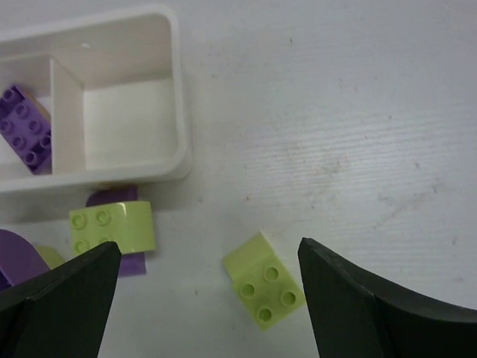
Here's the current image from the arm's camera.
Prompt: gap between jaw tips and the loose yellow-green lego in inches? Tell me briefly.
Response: My estimate: 2.1 in.

